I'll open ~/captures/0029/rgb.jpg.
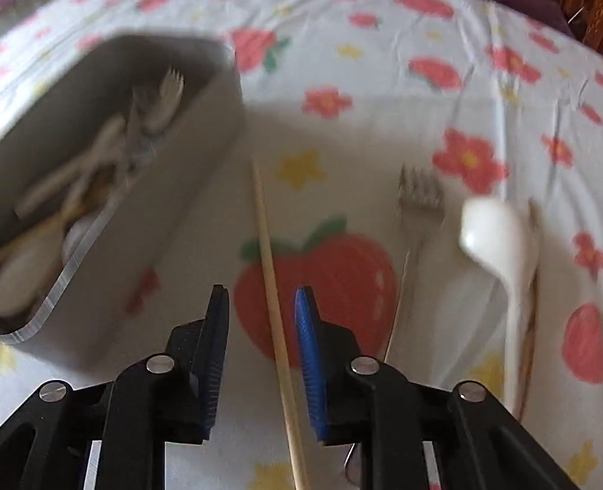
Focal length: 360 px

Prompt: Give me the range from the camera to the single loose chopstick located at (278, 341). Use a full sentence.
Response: From the lens, the single loose chopstick located at (278, 341) is about 161 mm away.

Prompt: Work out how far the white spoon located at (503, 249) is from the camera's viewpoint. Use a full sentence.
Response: From where the picture was taken, the white spoon located at (503, 249) is about 162 mm away.

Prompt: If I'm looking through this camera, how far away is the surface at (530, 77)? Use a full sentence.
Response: From the lens, the surface at (530, 77) is about 276 mm away.

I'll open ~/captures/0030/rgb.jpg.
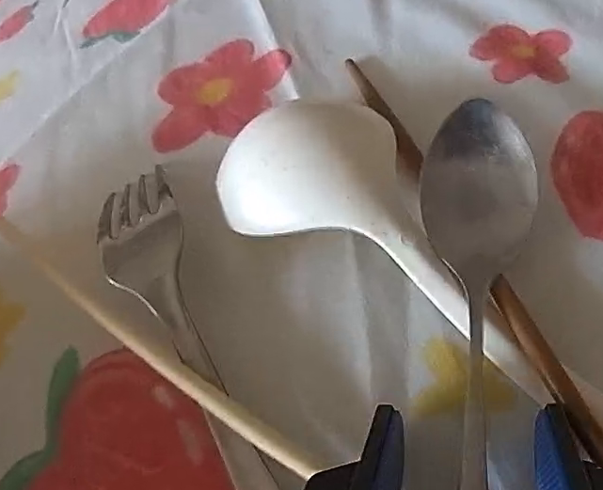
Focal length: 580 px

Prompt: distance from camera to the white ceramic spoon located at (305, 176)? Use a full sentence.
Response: The camera's distance to the white ceramic spoon located at (305, 176) comes out to 147 mm.

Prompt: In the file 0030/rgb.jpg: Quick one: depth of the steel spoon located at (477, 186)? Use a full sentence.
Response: Seen from the camera, the steel spoon located at (477, 186) lies at a depth of 133 mm.

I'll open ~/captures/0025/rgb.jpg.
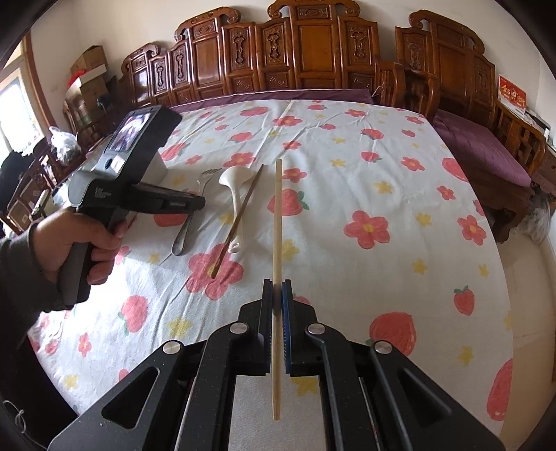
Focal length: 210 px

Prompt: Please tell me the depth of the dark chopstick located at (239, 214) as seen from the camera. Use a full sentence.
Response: In this image, the depth of the dark chopstick located at (239, 214) is roughly 269 mm.

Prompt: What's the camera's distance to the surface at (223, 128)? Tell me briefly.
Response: The surface at (223, 128) is at a depth of 474 mm.

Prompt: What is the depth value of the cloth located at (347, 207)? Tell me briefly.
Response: The depth of the cloth located at (347, 207) is 259 mm.

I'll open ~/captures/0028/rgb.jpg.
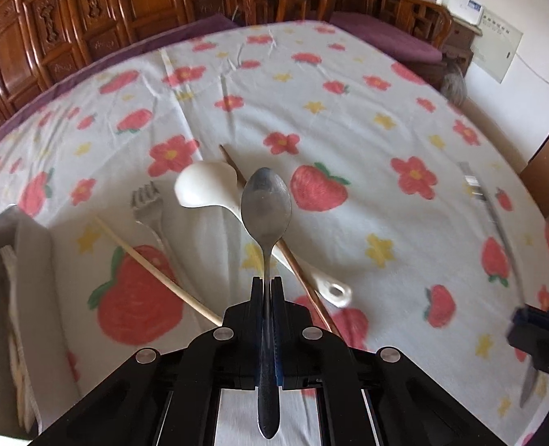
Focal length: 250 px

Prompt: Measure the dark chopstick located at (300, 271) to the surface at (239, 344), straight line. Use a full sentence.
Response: As the crow flies, the dark chopstick located at (300, 271) to the surface at (239, 344) is 96 mm.

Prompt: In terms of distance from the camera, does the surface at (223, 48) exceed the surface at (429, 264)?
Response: yes

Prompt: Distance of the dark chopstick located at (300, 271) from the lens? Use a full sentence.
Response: The dark chopstick located at (300, 271) sits 169 mm from the camera.

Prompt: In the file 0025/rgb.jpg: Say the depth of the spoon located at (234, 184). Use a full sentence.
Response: The spoon located at (234, 184) lies at roughly 286 mm from the camera.

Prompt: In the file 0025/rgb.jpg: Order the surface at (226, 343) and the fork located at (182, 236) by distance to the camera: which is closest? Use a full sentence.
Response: Of the surface at (226, 343) and the fork located at (182, 236), the camera is closer to the surface at (226, 343).

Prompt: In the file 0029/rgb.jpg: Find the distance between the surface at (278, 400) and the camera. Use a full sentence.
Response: From where the picture was taken, the surface at (278, 400) is about 148 mm away.

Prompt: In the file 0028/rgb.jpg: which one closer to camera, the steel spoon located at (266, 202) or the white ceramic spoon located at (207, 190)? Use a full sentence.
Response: Between the steel spoon located at (266, 202) and the white ceramic spoon located at (207, 190), the one closer to the camera is the steel spoon.

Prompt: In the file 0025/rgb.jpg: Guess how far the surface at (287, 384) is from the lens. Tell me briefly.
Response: The depth of the surface at (287, 384) is 148 mm.

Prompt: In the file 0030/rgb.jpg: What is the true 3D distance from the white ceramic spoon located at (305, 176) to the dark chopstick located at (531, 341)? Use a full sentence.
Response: The distance separating the white ceramic spoon located at (305, 176) and the dark chopstick located at (531, 341) is roughly 69 mm.

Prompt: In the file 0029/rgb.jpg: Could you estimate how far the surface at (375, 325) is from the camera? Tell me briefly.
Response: The surface at (375, 325) is at a depth of 165 mm.

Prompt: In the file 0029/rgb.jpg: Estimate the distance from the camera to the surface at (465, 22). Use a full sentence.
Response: From the lens, the surface at (465, 22) is about 322 mm away.

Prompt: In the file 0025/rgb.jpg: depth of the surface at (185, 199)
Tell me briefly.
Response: The camera depth at the surface at (185, 199) is 200 mm.

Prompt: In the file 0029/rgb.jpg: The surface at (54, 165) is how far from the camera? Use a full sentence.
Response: Measured from the camera, the surface at (54, 165) is 203 mm away.

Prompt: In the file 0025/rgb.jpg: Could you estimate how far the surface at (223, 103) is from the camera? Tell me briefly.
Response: The camera depth at the surface at (223, 103) is 995 mm.

